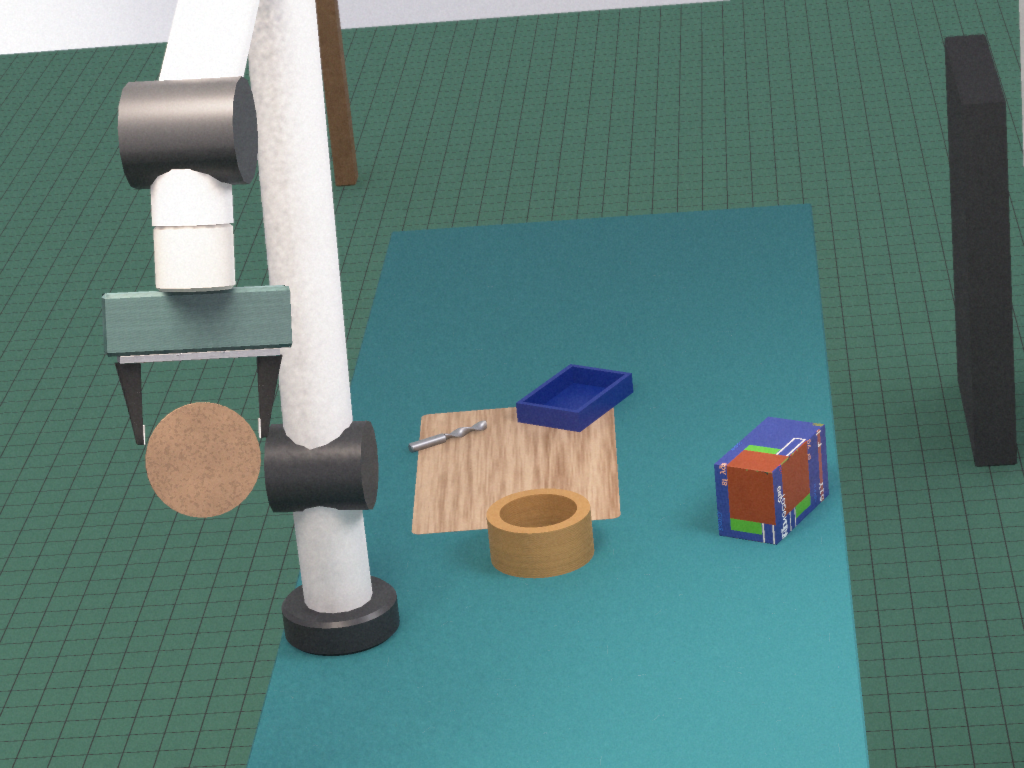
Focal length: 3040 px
### Measure the straight-line distance from the tray at (574,397) to the box at (771,480). In m, please. Round it.
about 0.4 meters

### Tell me whether the box at (771,480) is closer to the camera than the coaster at (203,459). Answer yes or no.
no

### dist the point at (402,97) to the coaster at (203,459) in m? Round it.
about 4.8 meters

### What's the extra depth of the point at (852,539) beyond the point at (386,591) in m? Round it.
about 1.9 meters

### how far past the tray at (574,397) is the point at (402,97), depth-wise
In m, please. Round it.
about 3.8 meters

### the camera and the point at (306,329) more than 4.7 meters apart? Answer yes or no.
no

